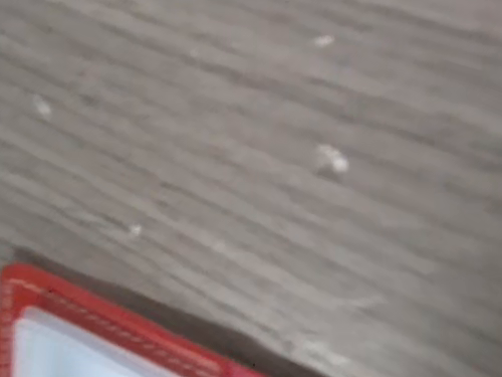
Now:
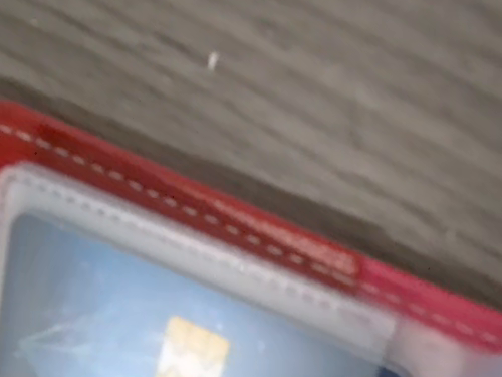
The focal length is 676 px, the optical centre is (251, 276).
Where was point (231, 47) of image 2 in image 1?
[145, 221]
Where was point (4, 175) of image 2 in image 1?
[20, 315]
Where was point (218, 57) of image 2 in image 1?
[138, 228]
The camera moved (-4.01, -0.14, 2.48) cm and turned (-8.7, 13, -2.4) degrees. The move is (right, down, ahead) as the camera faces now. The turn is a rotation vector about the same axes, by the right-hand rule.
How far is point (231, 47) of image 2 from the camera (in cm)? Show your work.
Match in image 1: (145, 221)
Lens distortion: small, but non-square pixels can throw off triangulation
Estimated depth ≈ 8.0 cm
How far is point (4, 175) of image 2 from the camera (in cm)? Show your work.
Match in image 1: (20, 315)
Lens distortion: small, but non-square pixels can throw off triangulation
Estimated depth ≈ 9.3 cm
